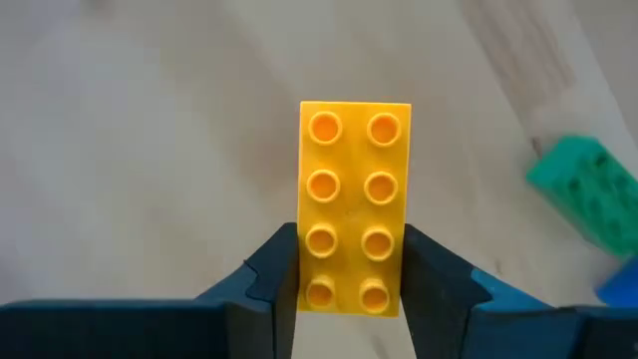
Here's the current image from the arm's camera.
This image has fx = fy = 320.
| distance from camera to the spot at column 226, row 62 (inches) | 7.4 |
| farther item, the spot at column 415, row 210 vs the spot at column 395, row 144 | spot at column 415, row 210 |
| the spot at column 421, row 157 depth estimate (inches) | 7.8 |
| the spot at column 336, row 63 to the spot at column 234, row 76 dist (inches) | 2.4 |
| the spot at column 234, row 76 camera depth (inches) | 7.4 |
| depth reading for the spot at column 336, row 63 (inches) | 7.4 |
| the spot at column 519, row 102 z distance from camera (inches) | 7.6 |
